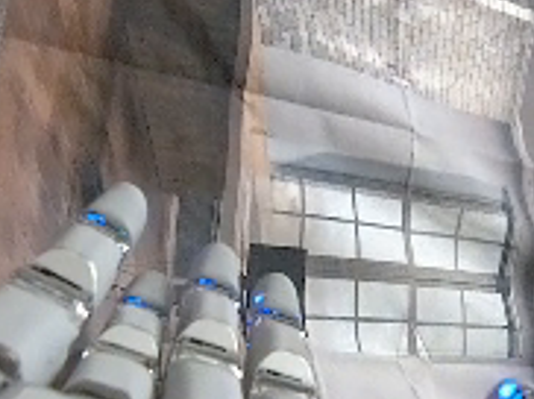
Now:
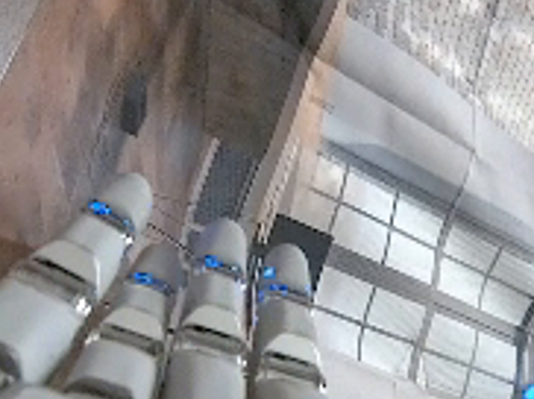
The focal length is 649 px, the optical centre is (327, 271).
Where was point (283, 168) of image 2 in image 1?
[243, 201]
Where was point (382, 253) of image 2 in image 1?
[355, 249]
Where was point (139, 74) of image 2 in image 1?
[89, 160]
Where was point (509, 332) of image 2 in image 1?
[490, 283]
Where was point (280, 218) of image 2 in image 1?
[253, 247]
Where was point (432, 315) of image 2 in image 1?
[416, 290]
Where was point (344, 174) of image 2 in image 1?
[300, 189]
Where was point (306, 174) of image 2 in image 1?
[266, 200]
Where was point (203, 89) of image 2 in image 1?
[152, 154]
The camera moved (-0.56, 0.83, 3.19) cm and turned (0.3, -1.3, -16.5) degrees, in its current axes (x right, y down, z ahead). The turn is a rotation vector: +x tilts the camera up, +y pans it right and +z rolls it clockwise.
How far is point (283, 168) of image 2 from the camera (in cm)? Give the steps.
In image 1: (243, 201)
Lens distortion: small, but non-square pixels can throw off triangulation
Estimated depth ≈ 53.2 cm
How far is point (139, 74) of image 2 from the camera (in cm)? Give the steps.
In image 1: (89, 160)
Lens distortion: small, but non-square pixels can throw off triangulation
Estimated depth ≈ 47.7 cm
